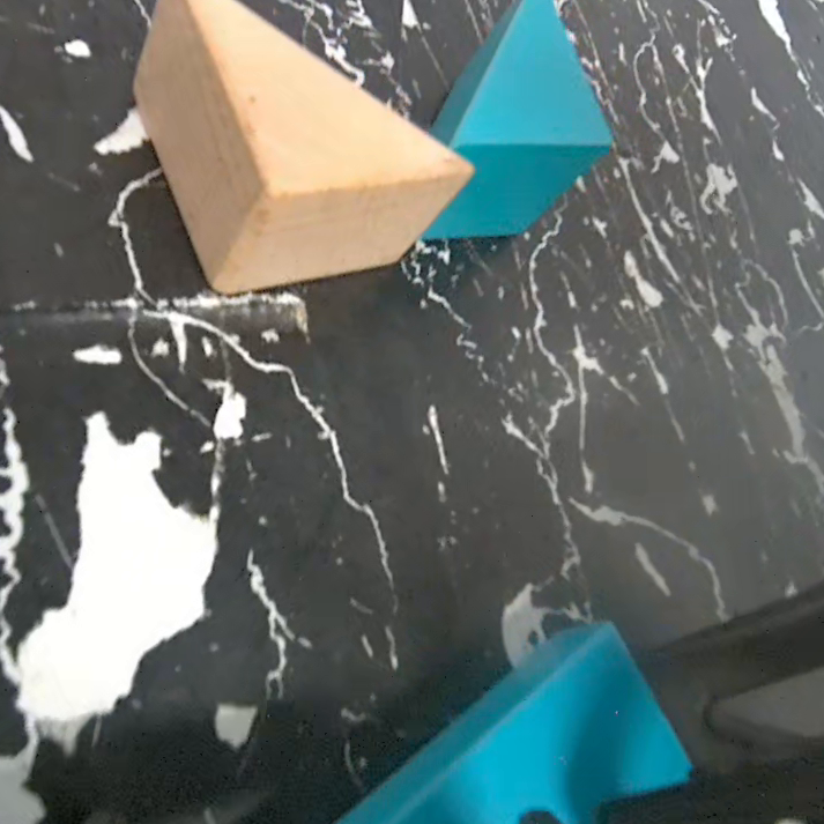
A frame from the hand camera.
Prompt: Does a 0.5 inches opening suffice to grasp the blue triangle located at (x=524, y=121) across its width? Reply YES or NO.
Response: NO.

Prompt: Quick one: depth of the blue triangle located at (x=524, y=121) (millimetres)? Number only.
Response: 139

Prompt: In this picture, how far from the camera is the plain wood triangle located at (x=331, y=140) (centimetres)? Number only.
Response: 11.8

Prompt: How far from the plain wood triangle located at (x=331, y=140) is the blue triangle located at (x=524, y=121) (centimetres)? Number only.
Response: 4.2

